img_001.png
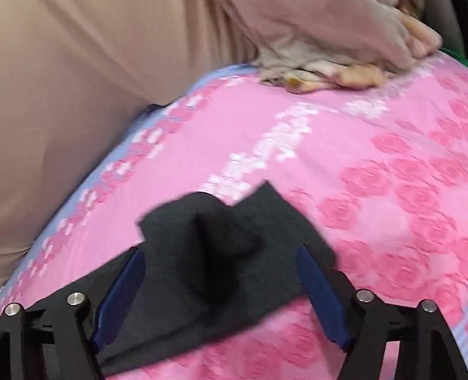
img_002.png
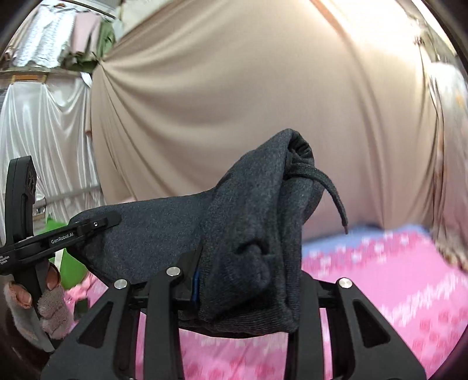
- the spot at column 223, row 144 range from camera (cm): 53.5
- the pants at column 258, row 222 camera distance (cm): 7.5
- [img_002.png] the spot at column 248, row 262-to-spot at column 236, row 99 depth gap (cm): 41.5
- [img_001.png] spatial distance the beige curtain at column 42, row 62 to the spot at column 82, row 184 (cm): 32.4
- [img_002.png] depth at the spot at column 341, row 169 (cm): 46.3
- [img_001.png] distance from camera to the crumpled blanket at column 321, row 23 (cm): 27.9
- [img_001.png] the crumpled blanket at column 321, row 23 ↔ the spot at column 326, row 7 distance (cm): 3.5
